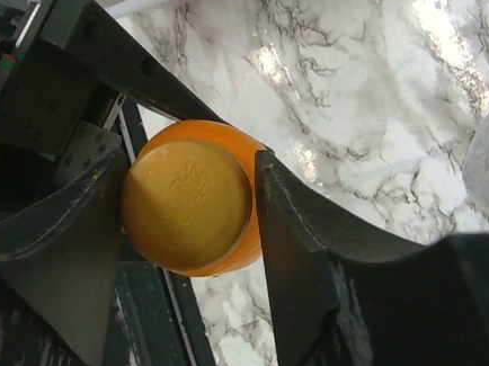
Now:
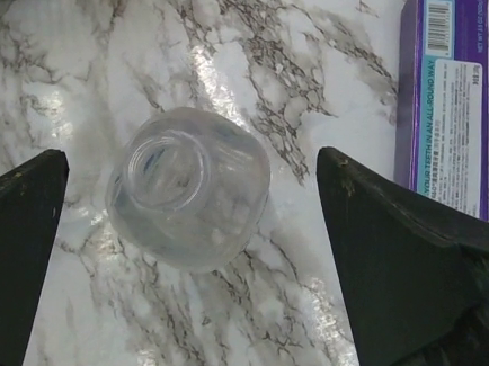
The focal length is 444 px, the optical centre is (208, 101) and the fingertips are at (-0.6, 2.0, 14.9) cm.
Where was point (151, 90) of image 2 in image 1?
[434, 46]
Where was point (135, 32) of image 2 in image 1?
out of view
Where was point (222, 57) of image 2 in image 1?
out of view
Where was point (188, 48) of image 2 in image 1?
out of view
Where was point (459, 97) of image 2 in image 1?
out of view
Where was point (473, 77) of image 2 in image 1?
out of view
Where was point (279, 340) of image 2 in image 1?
out of view
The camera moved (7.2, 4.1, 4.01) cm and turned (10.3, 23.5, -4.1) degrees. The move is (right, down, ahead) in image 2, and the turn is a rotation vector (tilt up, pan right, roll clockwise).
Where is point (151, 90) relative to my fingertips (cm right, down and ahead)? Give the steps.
Match in image 1: (434, 46)
Lens distortion: small
Corrected for the turn = (434, 46) rotated by (-10.3, -23.5, 4.1) degrees = (235, 137)
Parallax in x = 235 - 151 = 84 px
Pixels from centre = 235 - 208 = 27 px
Depth = (focal length * move right - pixels from centre * move ahead) / parallax = (444 * 7.2 - 27 * 4.01) / 84 = (3196.8 - 108.27) / 84 = 3088.53 / 84 = 36.8 cm
Right of the camera = (x - centre x) * depth / focal length = (151 - 208) * 36.8 / 444 = -4.7 cm
Down from the camera = (y - centre y) * depth / focal length = (90 - 101) * 36.8 / 444 = -0.9 cm
Offset = (right, down, depth) - fingertips = (-4.7, -0.9, 36.8) - (-0.6, 2.0, 14.9) = (-4.1, -2.9, 21.9) cm
Would the fingertips close on that exact spot? no
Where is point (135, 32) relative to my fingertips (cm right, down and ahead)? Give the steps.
Match in image 1: out of view, so can't triangulate
Depth ~ 37.7 cm
Right of the camera = (x - centre x) * depth / focal length = (135 - 208) * 37.7 / 444 = -6.2 cm
Down from the camera = (y - centre y) * depth / focal length = (32 - 101) * 37.7 / 444 = -5.9 cm
Offset = (right, down, depth) - fingertips = (-6.2, -5.9, 37.7) - (-0.6, 2.0, 14.9) = (-5.6, -7.9, 22.8) cm
Would the fingertips close on that exact spot? no
